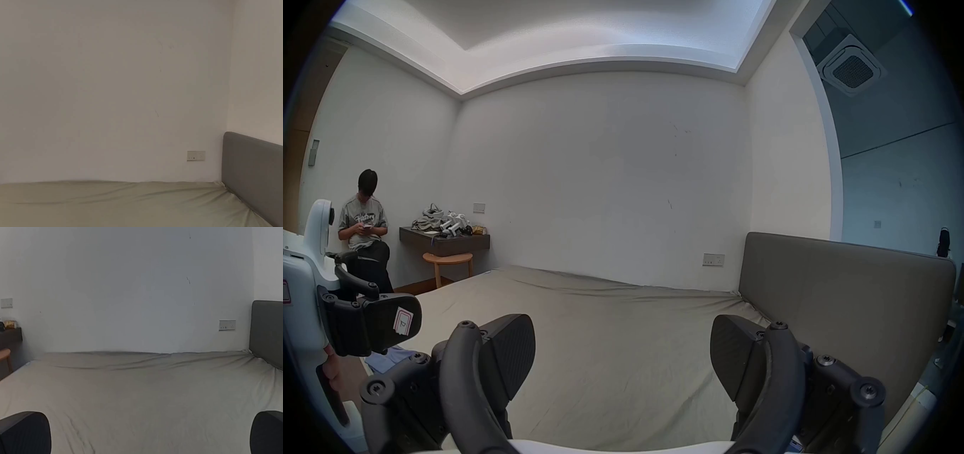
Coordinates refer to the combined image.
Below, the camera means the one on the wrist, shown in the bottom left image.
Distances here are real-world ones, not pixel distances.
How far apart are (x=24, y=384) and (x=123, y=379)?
63.8cm

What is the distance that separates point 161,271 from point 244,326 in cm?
95.0

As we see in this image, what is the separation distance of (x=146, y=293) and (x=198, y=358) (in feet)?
2.291

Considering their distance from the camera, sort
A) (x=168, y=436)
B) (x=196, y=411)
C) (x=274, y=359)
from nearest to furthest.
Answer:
(x=168, y=436), (x=196, y=411), (x=274, y=359)

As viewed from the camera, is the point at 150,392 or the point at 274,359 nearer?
the point at 150,392

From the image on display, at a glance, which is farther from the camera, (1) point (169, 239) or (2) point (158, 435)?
(1) point (169, 239)

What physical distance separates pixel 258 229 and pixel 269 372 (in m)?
1.287

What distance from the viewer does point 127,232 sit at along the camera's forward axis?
132.9 cm

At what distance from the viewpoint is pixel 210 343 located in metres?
1.558

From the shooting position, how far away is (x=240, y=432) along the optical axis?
57.4 cm

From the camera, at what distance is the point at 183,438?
23.50 inches

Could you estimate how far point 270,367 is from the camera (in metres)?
1.117

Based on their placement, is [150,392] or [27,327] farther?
[27,327]

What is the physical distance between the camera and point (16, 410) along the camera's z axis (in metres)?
0.682

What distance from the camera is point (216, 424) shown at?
645mm

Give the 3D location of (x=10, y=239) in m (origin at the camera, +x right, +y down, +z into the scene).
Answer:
(-1.376, -0.993, 1.304)

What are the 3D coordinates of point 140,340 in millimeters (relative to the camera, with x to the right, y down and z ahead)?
(-11, 2, 1549)

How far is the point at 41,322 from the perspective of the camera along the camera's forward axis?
1509 mm

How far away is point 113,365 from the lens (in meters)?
1.302

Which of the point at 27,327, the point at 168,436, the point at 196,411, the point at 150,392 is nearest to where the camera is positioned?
the point at 168,436

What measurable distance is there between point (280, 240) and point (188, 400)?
138.4 cm

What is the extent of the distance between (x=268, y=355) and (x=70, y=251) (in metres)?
1.918

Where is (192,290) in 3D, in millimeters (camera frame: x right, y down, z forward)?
(445, -432, 1449)
